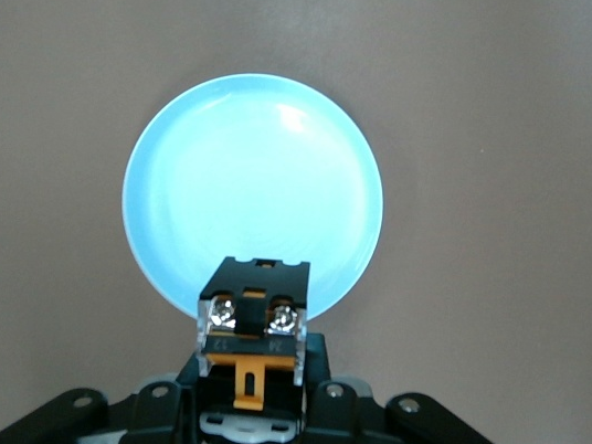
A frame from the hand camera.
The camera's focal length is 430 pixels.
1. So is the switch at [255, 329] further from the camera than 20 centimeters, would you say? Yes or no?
No
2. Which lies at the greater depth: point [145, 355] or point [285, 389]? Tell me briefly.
Looks like point [145, 355].
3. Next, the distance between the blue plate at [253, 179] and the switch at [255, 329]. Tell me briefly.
Roughly 20.5 centimeters in a straight line.
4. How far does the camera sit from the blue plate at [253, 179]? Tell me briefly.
I'd estimate 31.7 centimeters.
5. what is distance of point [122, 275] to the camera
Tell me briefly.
About 33.0 centimeters.
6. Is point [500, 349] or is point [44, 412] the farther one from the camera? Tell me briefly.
Point [500, 349], by depth.
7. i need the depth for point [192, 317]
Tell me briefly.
It's roughly 31.6 centimeters from the lens.
